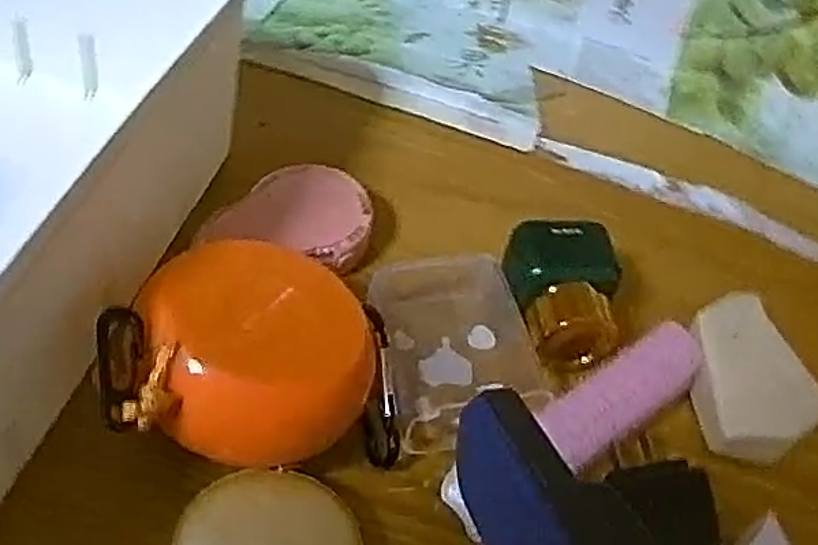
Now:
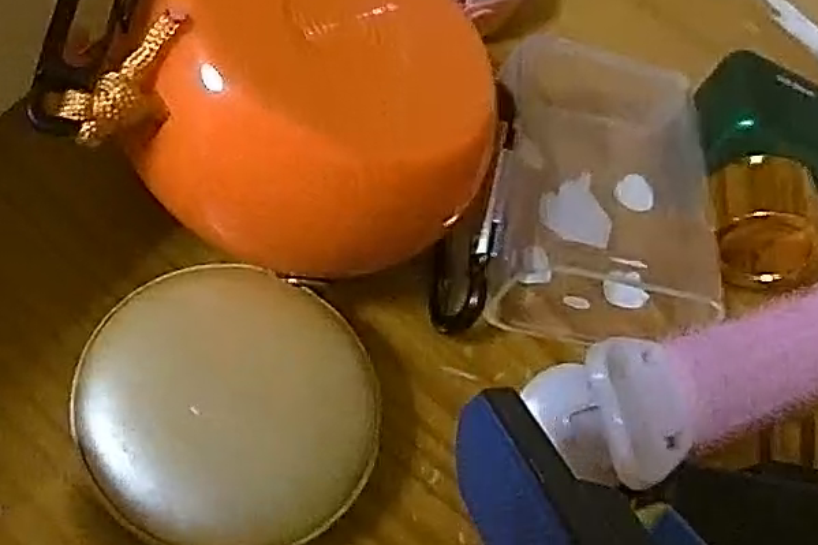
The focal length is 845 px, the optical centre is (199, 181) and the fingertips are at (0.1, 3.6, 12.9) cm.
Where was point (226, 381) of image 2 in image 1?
[263, 538]
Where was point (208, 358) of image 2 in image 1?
[247, 529]
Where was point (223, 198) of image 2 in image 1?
[226, 437]
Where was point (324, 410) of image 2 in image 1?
[325, 535]
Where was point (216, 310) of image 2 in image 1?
[242, 500]
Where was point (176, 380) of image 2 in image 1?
out of view
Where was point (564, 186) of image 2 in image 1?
[432, 351]
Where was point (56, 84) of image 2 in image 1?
[114, 401]
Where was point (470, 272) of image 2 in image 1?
[385, 428]
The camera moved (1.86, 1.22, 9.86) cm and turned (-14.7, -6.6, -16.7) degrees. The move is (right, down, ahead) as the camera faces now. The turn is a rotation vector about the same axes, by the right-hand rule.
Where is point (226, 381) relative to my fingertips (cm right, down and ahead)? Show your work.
In image 1: (263, 538)
Lens distortion: too large to triangulate
Estimated depth ~ 14.6 cm
Right of the camera = (x - centre x) * depth / focal length = (226 - 199) * 14.6 / 845 = 0.5 cm
Down from the camera = (y - centre y) * depth / focal length = (381 - 181) * 14.6 / 845 = 3.5 cm
Offset = (right, down, depth) - fingertips = (0.5, 3.5, 14.6) - (0.1, 3.6, 12.9) = (0.4, -0.1, 1.7) cm
Between the fingers? no
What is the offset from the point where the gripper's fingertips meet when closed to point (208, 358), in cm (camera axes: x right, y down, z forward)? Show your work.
In image 1: (247, 529)
Lens distortion: too large to triangulate
Estimated depth ~ 14.7 cm
Right of the camera = (x - centre x) * depth / focal length = (208 - 199) * 14.7 / 845 = 0.2 cm
Down from the camera = (y - centre y) * depth / focal length = (358 - 181) * 14.7 / 845 = 3.1 cm
Offset = (right, down, depth) - fingertips = (0.2, 3.1, 14.7) - (0.1, 3.6, 12.9) = (0.1, -0.5, 1.8) cm
Between the fingers? no
